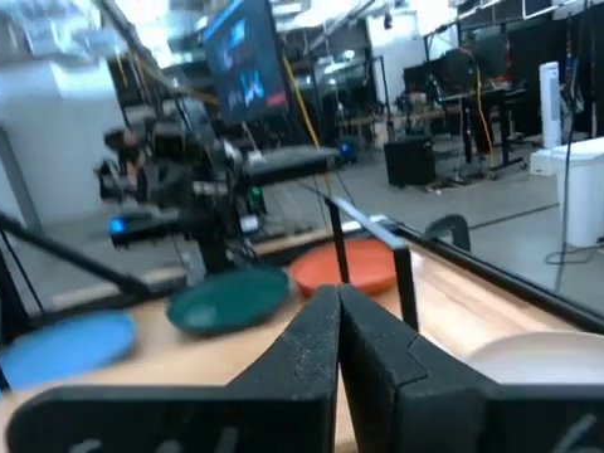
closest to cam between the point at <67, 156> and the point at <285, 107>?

the point at <285, 107>

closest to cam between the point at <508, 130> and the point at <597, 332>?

the point at <597, 332>

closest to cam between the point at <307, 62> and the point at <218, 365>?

the point at <218, 365>

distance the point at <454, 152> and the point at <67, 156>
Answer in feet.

13.7 feet

